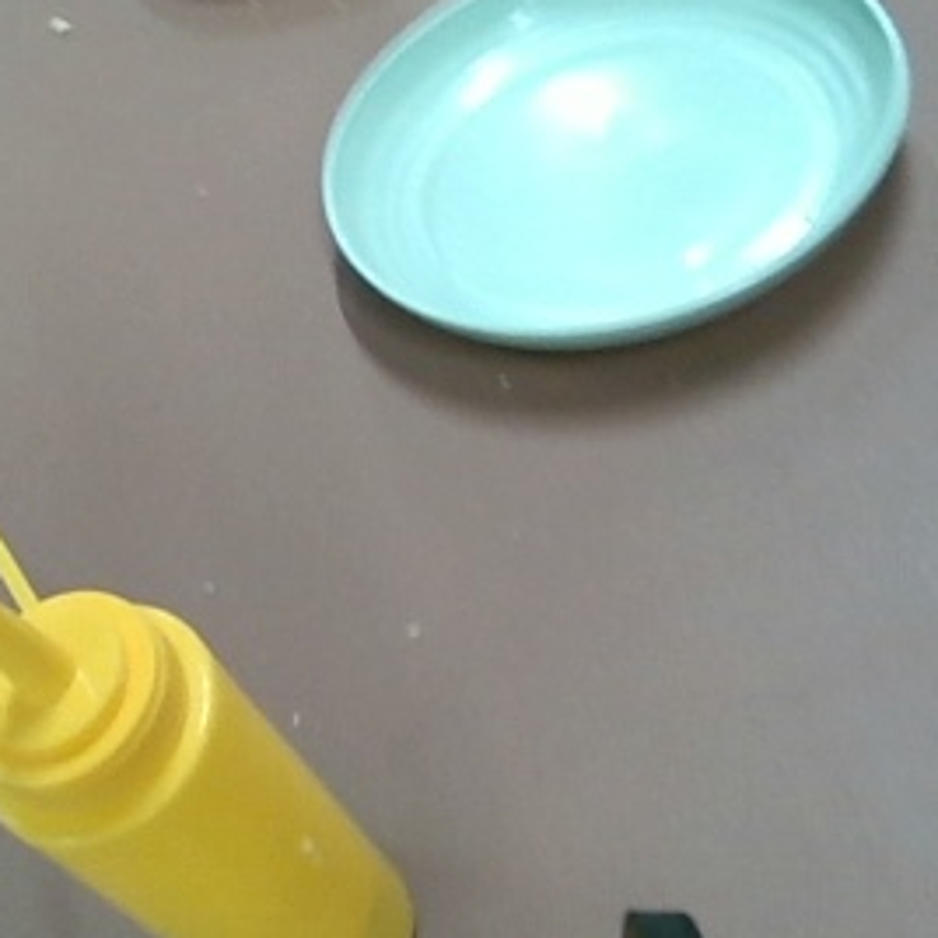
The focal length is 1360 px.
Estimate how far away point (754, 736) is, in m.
0.343
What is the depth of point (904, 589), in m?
0.353
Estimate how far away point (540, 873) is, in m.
0.340
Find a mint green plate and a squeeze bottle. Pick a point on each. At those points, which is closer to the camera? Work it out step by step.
Mint green plate: pixel (624, 131), depth ≈ 48.5 cm
Squeeze bottle: pixel (180, 813), depth ≈ 23.6 cm
Comparison: 23.6 < 48.5
Answer: squeeze bottle
